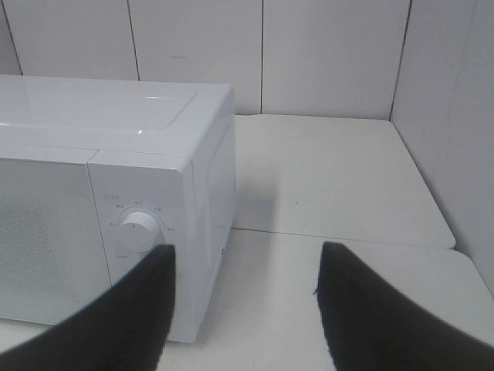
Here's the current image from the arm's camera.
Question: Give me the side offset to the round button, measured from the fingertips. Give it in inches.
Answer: left by 3.9 in

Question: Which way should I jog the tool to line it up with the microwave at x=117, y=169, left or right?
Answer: left

